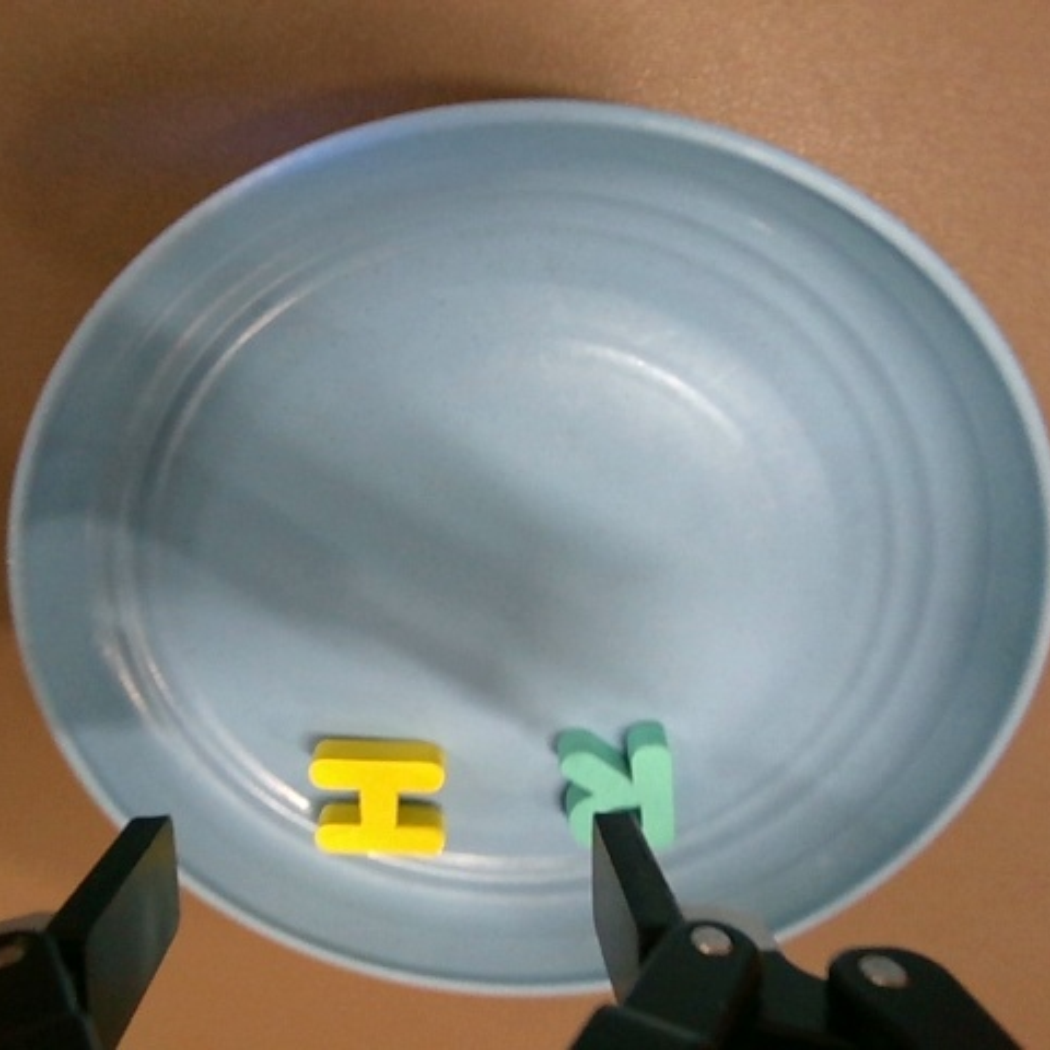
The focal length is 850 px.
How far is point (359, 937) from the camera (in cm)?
20.6
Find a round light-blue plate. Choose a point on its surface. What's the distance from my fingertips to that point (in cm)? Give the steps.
Where the fingertips would meet: pixel (384, 836), depth ≈ 16.4 cm
Round light-blue plate: pixel (873, 329), depth ≈ 14.1 cm
Forward = object depth - fingertip depth = 14.1 - 16.4 = -2.3 cm
Right of the fingertips ≈ 8.3 cm
Down from the fingertips ≈ -9.3 cm
Distance = √(forward² + right² + down²) = √((-2.3)² + 8.3² + (-9.3)²) = 12.7 cm
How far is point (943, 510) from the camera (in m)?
0.155
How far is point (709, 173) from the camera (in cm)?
12.8
